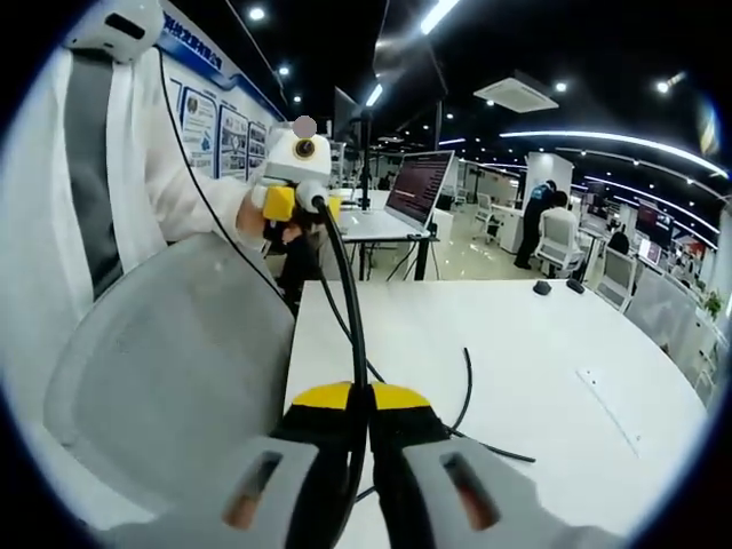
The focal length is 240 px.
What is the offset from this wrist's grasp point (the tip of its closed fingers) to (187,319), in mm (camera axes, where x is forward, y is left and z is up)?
(96, 212, 11)

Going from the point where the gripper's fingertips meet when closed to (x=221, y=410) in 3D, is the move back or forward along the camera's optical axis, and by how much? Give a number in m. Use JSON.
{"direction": "forward", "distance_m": 0.092}

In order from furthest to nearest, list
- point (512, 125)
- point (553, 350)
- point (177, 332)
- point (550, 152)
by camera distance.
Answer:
point (550, 152)
point (512, 125)
point (553, 350)
point (177, 332)

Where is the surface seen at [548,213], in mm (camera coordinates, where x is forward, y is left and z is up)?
(2094, -2078, 716)

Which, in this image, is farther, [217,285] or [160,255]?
[217,285]

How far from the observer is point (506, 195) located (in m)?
4.814

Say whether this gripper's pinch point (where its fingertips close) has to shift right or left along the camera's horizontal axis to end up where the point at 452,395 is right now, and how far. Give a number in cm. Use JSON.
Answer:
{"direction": "right", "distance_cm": 13.4}

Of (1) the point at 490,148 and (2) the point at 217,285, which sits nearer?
(2) the point at 217,285

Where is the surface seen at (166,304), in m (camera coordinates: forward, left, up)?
(0.196, 0.217, -0.031)

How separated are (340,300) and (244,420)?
1.236 feet

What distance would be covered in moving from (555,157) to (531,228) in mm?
3346

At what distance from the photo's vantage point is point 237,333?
308mm

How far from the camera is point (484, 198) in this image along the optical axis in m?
4.072

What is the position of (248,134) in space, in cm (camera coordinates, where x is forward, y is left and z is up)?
(260.8, 159.8, 194.4)

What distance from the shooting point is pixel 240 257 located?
369mm

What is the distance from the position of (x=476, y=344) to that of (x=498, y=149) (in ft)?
19.886

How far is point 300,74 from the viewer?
8.621 feet

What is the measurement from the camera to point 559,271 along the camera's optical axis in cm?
218.2

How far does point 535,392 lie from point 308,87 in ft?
15.161

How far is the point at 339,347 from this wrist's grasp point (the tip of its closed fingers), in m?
0.318

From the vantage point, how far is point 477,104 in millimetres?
3138

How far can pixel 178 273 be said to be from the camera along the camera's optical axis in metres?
0.229

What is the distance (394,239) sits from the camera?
0.613 meters

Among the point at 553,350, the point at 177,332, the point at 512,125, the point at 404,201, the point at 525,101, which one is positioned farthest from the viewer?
the point at 512,125

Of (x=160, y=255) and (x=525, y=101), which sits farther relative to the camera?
(x=525, y=101)

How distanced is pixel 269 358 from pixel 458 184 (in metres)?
5.758

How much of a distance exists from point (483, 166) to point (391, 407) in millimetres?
6077
